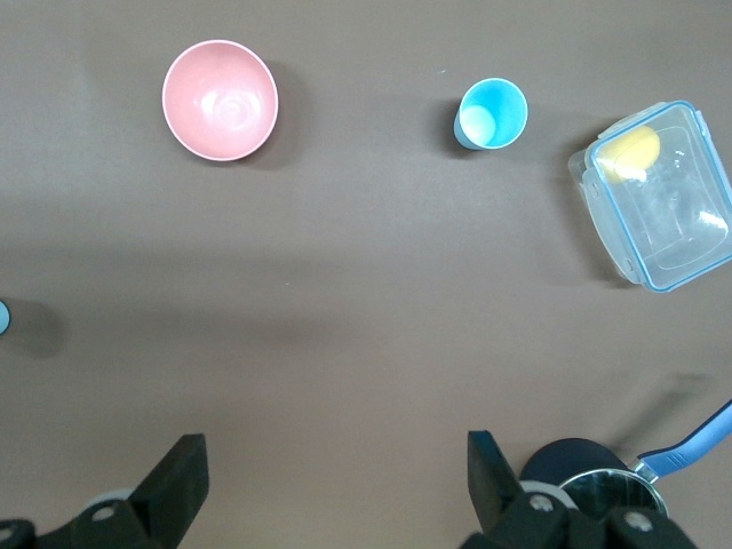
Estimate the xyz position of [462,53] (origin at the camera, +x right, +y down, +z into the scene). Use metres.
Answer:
(0.117, -0.277, 0.546)

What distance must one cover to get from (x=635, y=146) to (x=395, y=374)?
1.347 ft

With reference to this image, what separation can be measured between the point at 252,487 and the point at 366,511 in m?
0.171

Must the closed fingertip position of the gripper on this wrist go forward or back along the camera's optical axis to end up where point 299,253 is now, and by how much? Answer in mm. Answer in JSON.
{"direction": "forward", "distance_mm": 420}

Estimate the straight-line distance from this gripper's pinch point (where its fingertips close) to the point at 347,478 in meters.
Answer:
0.529

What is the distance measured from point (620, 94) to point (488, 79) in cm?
19.2

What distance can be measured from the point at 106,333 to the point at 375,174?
16.61 inches

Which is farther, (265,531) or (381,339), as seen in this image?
(265,531)

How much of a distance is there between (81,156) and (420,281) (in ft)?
1.526

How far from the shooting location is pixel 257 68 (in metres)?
0.516

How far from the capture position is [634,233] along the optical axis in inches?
20.92

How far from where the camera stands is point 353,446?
2.065 ft

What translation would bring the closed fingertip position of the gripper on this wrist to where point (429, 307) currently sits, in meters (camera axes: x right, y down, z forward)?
(0.093, -0.018, 0.434)

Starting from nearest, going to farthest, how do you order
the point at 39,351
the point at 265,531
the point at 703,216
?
the point at 703,216
the point at 39,351
the point at 265,531

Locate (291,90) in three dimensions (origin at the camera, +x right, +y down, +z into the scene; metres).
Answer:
(-0.097, -0.232, 0.551)

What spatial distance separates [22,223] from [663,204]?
2.645ft

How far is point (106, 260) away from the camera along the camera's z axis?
582 mm

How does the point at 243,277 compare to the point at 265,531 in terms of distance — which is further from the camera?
the point at 265,531

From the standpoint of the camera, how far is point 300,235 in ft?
1.902

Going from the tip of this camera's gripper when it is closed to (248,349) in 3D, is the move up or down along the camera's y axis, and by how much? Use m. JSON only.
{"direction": "down", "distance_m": 0.040}

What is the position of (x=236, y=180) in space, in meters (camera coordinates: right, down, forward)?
(-0.170, -0.124, 0.567)

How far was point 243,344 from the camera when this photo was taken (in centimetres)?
60.3

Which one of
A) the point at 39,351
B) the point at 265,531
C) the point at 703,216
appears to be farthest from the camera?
the point at 265,531

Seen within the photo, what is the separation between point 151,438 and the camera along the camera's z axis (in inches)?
24.58

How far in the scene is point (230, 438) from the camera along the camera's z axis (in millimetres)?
625

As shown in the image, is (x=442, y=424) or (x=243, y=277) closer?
(x=243, y=277)

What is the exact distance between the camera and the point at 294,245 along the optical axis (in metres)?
0.582
